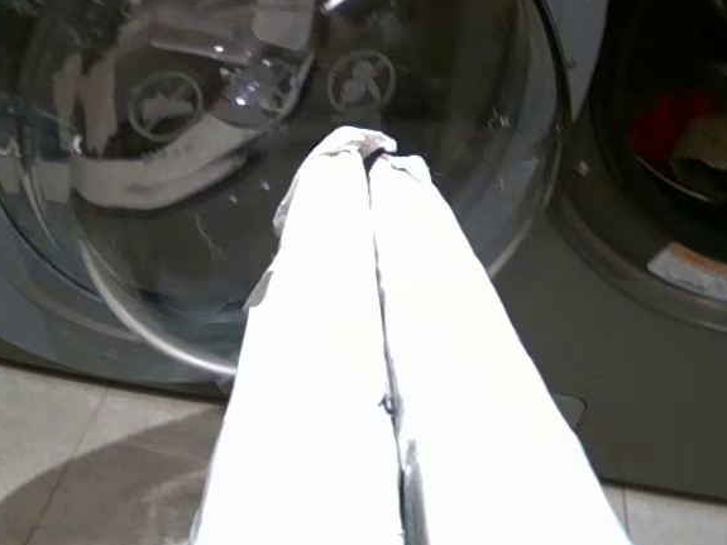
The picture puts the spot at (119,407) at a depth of 105.9 cm.
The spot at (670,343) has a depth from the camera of 89.4 cm.
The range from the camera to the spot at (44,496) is 94.7 cm.
